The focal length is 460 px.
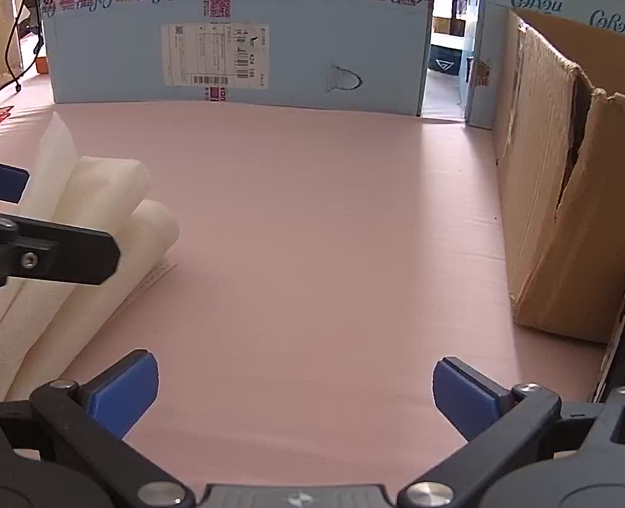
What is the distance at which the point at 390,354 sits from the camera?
8.52 inches

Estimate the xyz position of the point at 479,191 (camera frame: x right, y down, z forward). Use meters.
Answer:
(0.135, -0.050, 0.351)

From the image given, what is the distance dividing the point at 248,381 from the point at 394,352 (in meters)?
0.071

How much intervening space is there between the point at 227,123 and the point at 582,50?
1.235 feet

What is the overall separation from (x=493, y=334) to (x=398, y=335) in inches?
2.07

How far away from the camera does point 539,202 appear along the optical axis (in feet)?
0.681

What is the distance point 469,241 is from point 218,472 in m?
0.215

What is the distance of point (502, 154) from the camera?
355 millimetres

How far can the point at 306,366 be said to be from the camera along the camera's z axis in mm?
209

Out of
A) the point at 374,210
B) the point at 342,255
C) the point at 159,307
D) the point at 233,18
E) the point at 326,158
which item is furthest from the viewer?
the point at 233,18

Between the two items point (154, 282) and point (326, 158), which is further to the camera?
point (326, 158)

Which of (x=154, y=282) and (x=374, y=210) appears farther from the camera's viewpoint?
(x=374, y=210)

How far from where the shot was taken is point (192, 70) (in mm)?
486

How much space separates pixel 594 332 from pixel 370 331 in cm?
12.1

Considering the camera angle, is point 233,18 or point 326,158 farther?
point 233,18

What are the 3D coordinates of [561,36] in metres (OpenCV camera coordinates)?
(0.250, -0.216, 0.372)

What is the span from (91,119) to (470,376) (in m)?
0.503

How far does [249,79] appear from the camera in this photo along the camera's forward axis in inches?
19.06

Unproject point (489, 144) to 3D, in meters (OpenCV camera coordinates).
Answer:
(0.181, -0.111, 0.435)

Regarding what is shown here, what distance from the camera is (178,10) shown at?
445mm

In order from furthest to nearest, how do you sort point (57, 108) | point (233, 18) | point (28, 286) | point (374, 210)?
1. point (57, 108)
2. point (233, 18)
3. point (374, 210)
4. point (28, 286)

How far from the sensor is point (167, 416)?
18.3 cm

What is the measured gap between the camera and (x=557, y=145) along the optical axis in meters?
0.179
